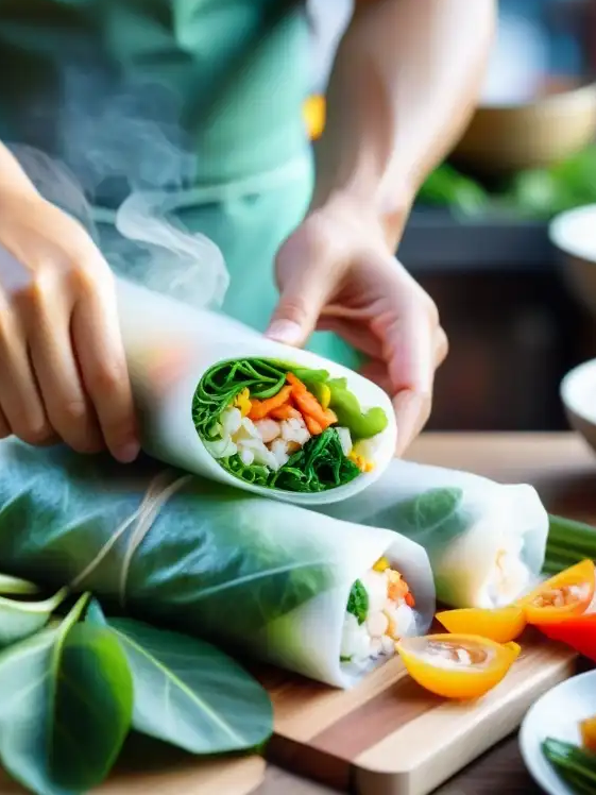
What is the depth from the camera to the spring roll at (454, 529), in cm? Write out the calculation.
Edge pixels: (316, 509), (545, 555)
Physical size across the view ≈ 10.1 cm
Apparent size = sqrt((545 - 316)^2 + (555 - 509)^2) = 234 px
Focal length ≈ 2040 px
Depth = focal length * physical size / apparent size = 2040 * 10.1 / 234 = 88.1 cm
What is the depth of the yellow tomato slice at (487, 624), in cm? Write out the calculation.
Edge pixels: (438, 622), (525, 616)
Physical size across the view ≈ 3.6 cm
Apparent size = sqrt((525 - 438)^2 + (622 - 616)^2) = 87 px
Depth = focal length * physical size / apparent size = 2040 * 3.6 / 87 = 84.4 cm
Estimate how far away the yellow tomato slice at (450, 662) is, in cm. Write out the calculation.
Edge pixels: (395, 646), (519, 653)
Physical size across the view ≈ 4.9 cm
Apparent size = sqrt((519 - 395)^2 + (653 - 646)^2) = 124 px
Depth = focal length * physical size / apparent size = 2040 * 4.9 / 124 = 80.6 cm
